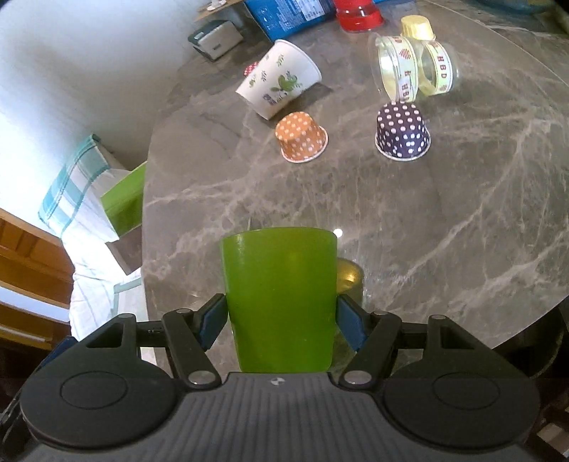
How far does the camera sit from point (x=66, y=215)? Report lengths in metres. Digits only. 0.670
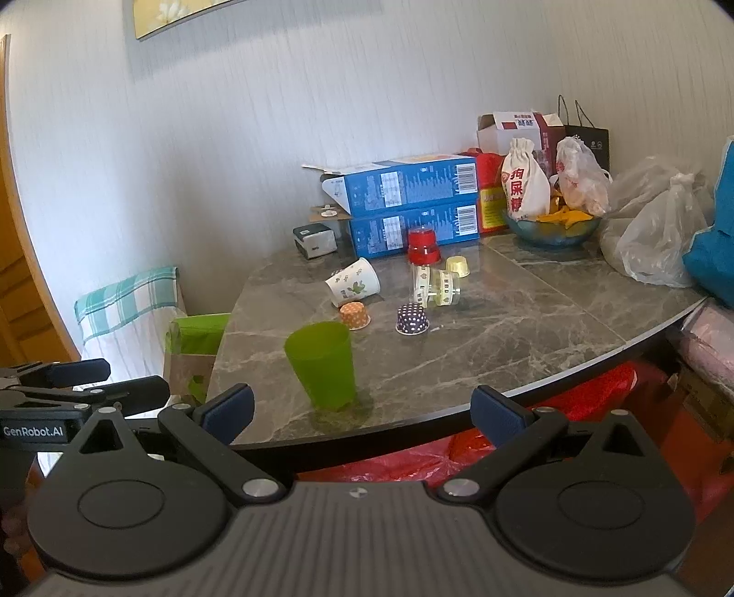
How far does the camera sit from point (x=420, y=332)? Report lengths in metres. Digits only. 0.467
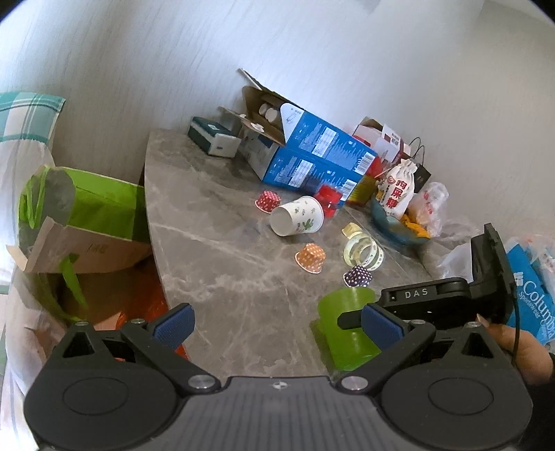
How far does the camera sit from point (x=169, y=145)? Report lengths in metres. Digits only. 0.541
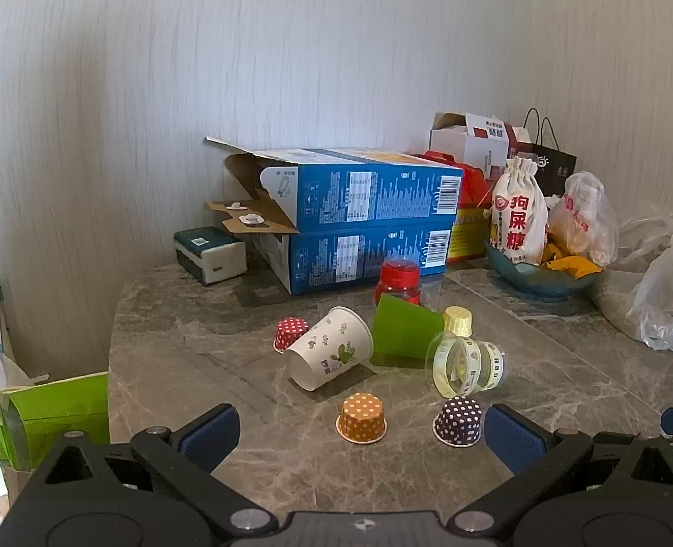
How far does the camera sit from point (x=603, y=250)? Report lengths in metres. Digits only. 0.543
